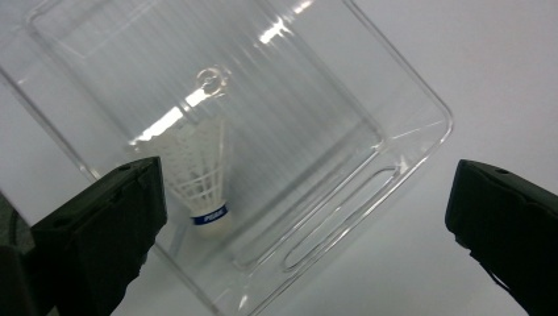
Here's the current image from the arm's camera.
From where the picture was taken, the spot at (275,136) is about 0.219 m away.
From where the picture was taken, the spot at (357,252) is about 0.218 m away.
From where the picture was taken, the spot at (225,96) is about 0.218 m away.
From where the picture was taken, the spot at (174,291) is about 0.208 m away.
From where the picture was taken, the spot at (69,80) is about 0.211 m away.
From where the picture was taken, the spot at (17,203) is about 0.205 m away.
